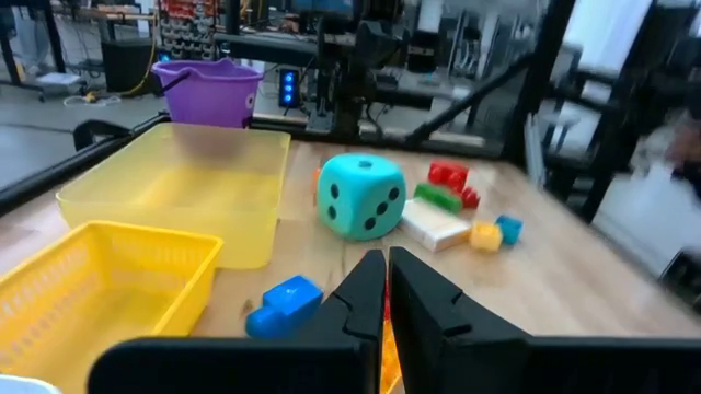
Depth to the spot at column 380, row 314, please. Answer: 0.066 m
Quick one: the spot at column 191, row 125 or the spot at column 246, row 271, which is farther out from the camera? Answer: The spot at column 191, row 125
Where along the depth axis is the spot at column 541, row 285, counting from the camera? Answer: 0.381 m
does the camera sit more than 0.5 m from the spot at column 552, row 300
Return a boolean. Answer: False
